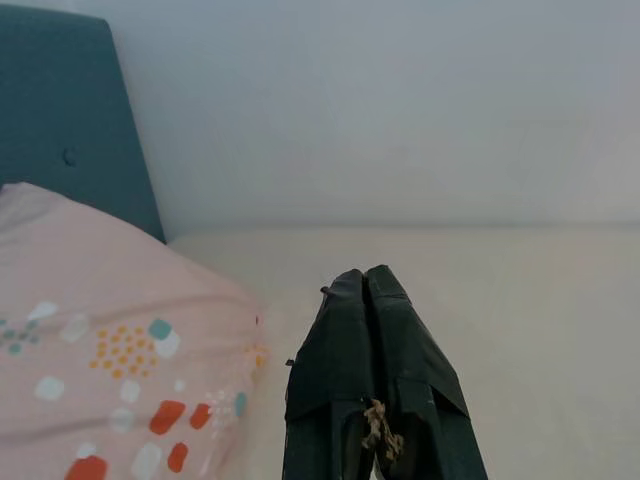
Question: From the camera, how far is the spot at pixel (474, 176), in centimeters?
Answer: Close to 81.8 centimeters.

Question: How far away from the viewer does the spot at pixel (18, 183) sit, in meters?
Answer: 0.487 meters, roughly.

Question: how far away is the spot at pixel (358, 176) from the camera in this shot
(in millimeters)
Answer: Roughly 828 millimeters.

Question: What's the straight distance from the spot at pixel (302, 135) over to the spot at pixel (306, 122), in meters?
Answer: 0.026 meters

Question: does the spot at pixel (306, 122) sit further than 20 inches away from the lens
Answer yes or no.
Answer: Yes

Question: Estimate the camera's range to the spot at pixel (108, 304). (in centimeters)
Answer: Maybe 37.8 centimeters.

